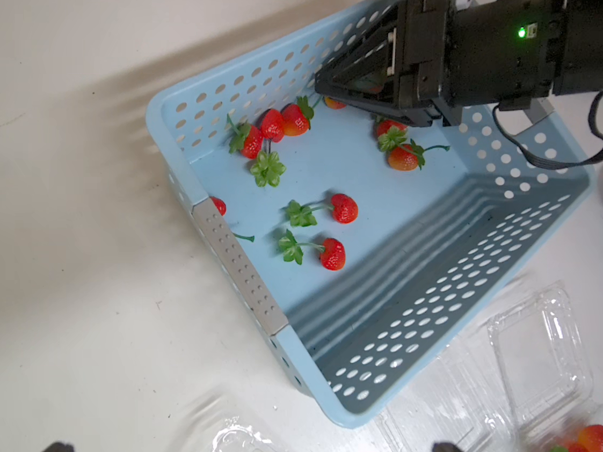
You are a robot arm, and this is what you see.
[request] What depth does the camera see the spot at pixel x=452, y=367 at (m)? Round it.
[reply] About 0.32m.
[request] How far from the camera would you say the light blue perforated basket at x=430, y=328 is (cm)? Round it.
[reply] About 25cm.
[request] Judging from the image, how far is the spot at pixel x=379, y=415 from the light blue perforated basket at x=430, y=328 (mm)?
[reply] About 88mm.
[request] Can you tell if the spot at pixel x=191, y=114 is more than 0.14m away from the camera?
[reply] Yep.
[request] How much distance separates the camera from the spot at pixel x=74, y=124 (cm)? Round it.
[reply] About 27cm.
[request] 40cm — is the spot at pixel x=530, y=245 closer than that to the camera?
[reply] Yep.
